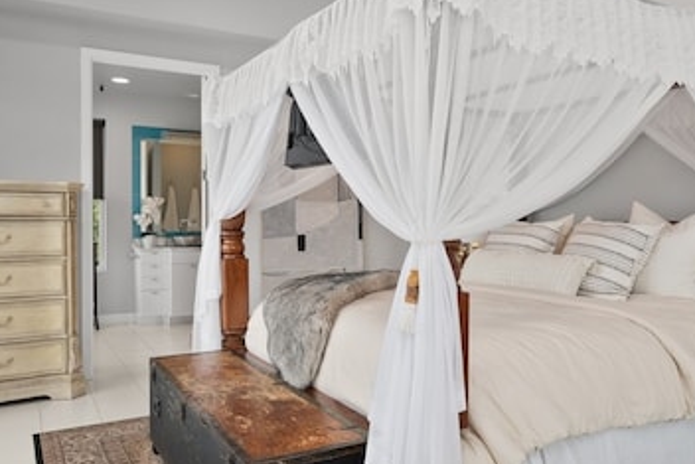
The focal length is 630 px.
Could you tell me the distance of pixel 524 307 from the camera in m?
2.71

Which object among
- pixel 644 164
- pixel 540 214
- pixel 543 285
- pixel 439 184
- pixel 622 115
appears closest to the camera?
pixel 439 184

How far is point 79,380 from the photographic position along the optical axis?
14.3 ft

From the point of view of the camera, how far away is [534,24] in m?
1.83

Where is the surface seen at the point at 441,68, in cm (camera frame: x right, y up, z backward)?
(26, 45, -170)

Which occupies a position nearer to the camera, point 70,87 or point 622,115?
point 622,115

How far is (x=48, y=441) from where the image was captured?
11.2 ft

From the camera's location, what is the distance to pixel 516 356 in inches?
77.9

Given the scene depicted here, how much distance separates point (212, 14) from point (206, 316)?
2.44 metres

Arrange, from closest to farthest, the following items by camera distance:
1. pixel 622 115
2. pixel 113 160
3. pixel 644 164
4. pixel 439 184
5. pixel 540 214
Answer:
pixel 439 184 < pixel 622 115 < pixel 644 164 < pixel 540 214 < pixel 113 160

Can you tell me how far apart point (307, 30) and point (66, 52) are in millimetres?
3122

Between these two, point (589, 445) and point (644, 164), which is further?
point (644, 164)

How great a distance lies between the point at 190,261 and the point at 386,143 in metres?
5.38

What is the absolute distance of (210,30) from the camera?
15.6 ft

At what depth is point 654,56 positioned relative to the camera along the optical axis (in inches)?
85.6

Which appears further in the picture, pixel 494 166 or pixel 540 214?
pixel 540 214

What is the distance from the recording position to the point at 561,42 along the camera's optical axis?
1.92 meters

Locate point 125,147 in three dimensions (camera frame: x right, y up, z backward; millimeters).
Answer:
(-2516, 972, -7391)

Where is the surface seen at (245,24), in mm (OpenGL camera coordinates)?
(-757, 1572, -4832)

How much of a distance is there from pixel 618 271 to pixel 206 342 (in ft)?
7.10

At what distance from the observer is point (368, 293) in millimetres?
2927

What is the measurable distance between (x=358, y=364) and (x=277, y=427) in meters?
0.37

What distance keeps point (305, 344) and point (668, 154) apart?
2.44 m
